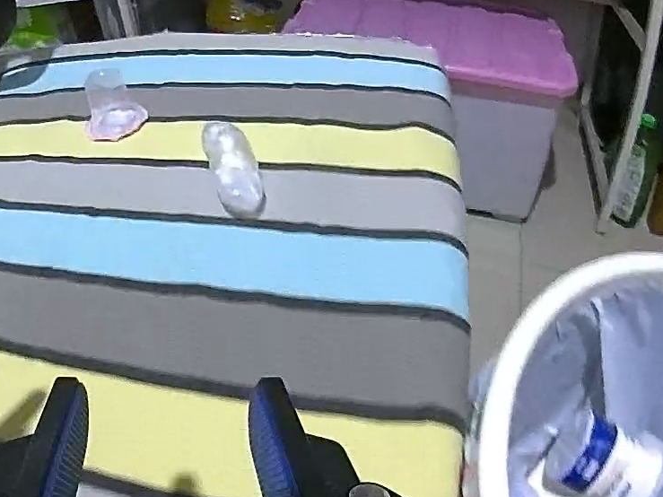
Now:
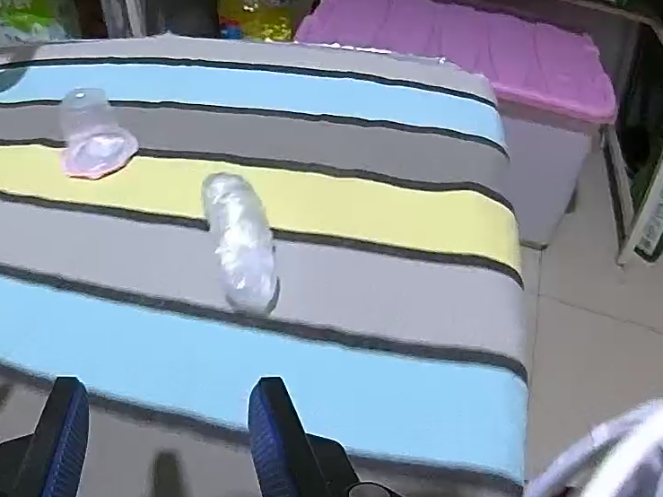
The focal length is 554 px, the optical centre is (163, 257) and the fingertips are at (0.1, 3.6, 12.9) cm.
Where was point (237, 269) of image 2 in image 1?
[231, 182]
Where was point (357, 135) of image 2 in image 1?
[323, 96]
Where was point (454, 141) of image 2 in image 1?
[403, 94]
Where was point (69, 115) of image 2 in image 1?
[92, 94]
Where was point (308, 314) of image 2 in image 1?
[289, 215]
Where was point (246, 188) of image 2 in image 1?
[236, 130]
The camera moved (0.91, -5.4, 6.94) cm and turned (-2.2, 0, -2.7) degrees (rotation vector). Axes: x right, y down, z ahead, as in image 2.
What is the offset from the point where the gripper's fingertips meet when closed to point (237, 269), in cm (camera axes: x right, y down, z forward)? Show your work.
Match in image 1: (231, 182)
Lens distortion: small
With the camera's turn undone = (231, 182) rotated by (2.2, 0, 2.7) degrees = (235, 164)
Shift in y = 164 - 269 = -105 px
Pixels from centre = 164 - 257 = -93 px
Depth = (focal length * move down - pixels from centre * move ahead) / shift = (554 * (-5.4) - (-93) * 6.94) / (-105) = (-2991.6 - (-645.42)) / (-105) = -2346.18 / (-105) = 22.3 cm
Right of the camera = (x - centre x) * depth / focal length = (237 - 163) * 22.3 / 554 = 3.0 cm
Down from the camera = (y - centre y) * depth / focal length = (269 - 257) * 22.3 / 554 = 0.5 cm
From the fingertips = (right, down, depth) - fingertips = (3.0, 0.5, 22.3) - (0.1, 3.6, 12.9) = (2.9, -3.1, 9.4) cm
Between the fingers? no
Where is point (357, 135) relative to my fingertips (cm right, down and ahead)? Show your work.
Match in image 1: (323, 96)
Lens distortion: too large to triangulate
Depth by eye ≈ 30.1 cm
Right of the camera ≈ 11.2 cm
Down from the camera ≈ -7.1 cm
From the fingertips = (right, down, depth) - fingertips = (11.2, -7.1, 30.1) - (0.1, 3.6, 12.9) = (11.1, -10.7, 17.2) cm
Between the fingers? no
